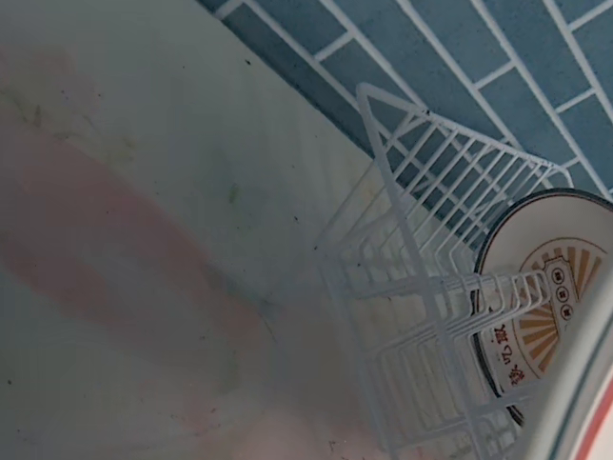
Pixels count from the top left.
The distance from the camera to the sunburst plate at (x=543, y=293) is 48.5 cm.
The Euclidean distance from point (x=485, y=250) to the sunburst plate at (x=543, y=293) measures 5.8 cm.
Point (x=474, y=30) lies at roughly 48.2 cm from the camera.
Of point (x=265, y=212) and point (x=28, y=454), the more distant from the viewpoint is point (x=265, y=212).
